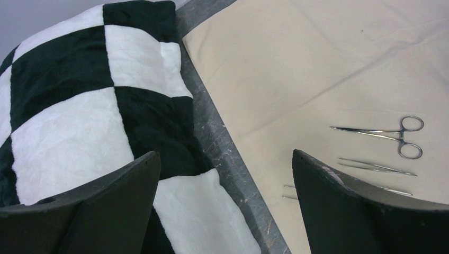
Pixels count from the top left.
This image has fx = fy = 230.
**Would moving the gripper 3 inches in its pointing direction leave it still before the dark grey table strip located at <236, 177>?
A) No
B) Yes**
B

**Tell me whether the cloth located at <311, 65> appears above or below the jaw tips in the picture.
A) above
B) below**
A

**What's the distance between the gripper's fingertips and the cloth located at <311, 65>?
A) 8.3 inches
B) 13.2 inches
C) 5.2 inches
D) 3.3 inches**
B

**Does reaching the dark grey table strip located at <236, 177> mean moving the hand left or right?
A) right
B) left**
A

